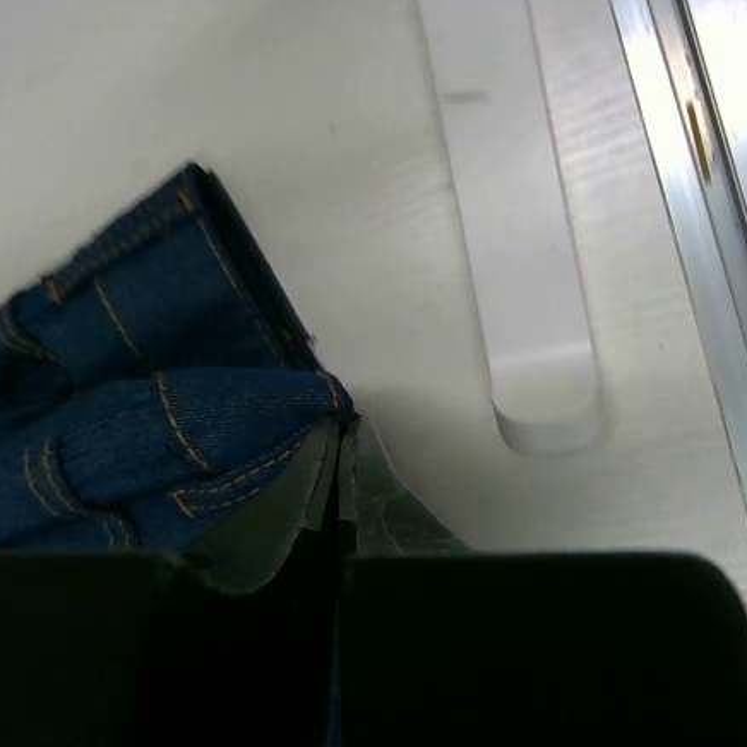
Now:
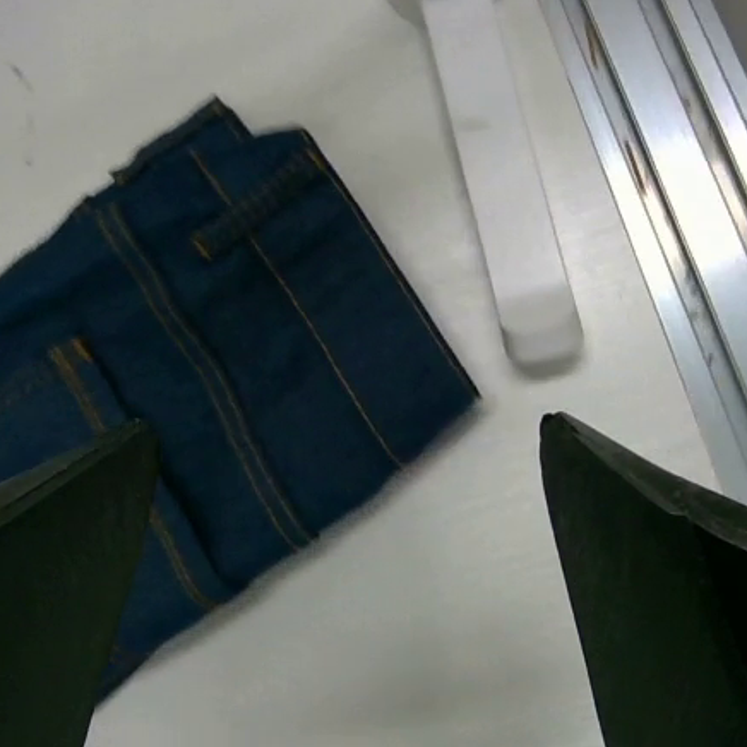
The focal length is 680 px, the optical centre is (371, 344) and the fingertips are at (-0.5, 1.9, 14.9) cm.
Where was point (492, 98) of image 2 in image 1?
[492, 54]
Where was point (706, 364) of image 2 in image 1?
out of view
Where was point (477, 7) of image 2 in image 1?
out of view
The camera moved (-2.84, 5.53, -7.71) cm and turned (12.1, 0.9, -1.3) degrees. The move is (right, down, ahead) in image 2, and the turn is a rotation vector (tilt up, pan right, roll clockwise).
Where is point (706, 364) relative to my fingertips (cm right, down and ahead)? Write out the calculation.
Match in image 1: out of view, so can't triangulate
Estimated depth: about 25.7 cm
Right of the camera = (x - centre x) * depth / focal length = (706 - 371) * 25.7 / 680 = 12.7 cm
Down from the camera = (y - centre y) * depth / focal length = (364 - 344) * 25.7 / 680 = 0.8 cm
From the fingertips = (right, down, depth) - fingertips = (12.7, 0.8, 25.7) - (-0.5, 1.9, 14.9) = (13.2, -1.1, 10.8) cm
Between the fingers? no
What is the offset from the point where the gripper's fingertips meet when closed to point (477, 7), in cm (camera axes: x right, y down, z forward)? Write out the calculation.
Match in image 1: out of view, so can't triangulate
Estimated depth: about 27.7 cm
Right of the camera: about 4.3 cm
Down from the camera: about -13.9 cm
From the fingertips = (right, down, depth) - fingertips = (4.3, -13.9, 27.7) - (-0.5, 1.9, 14.9) = (4.8, -15.8, 12.8) cm
Between the fingers? no
